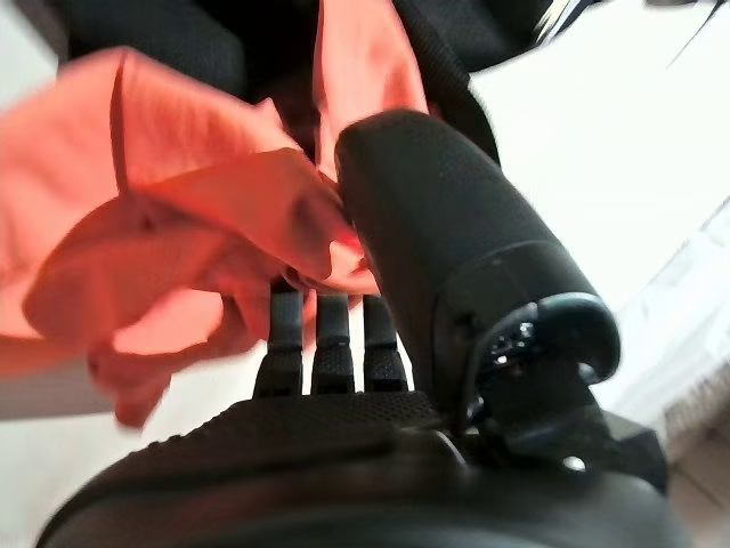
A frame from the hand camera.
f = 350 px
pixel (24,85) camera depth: 14.7 centimeters
